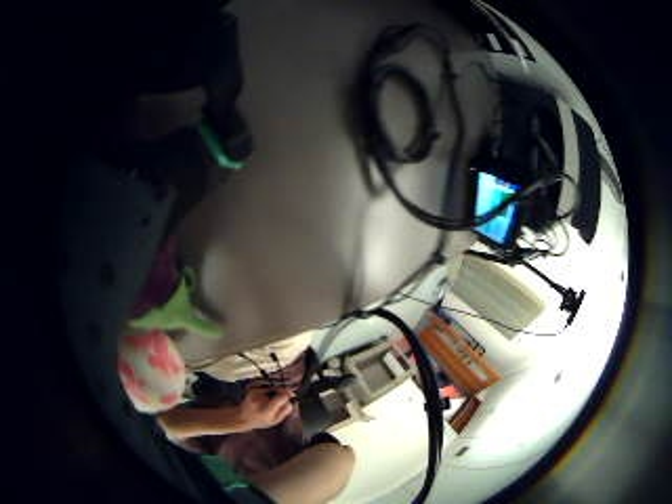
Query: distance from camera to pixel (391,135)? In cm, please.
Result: 10.6 cm.
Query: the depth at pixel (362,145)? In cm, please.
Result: 9.7 cm.
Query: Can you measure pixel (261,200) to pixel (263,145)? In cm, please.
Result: 3.0 cm.
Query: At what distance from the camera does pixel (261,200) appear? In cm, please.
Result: 8.2 cm.
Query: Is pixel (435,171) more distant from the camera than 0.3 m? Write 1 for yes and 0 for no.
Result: 0
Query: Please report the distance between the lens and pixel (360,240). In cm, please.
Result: 14.0 cm.
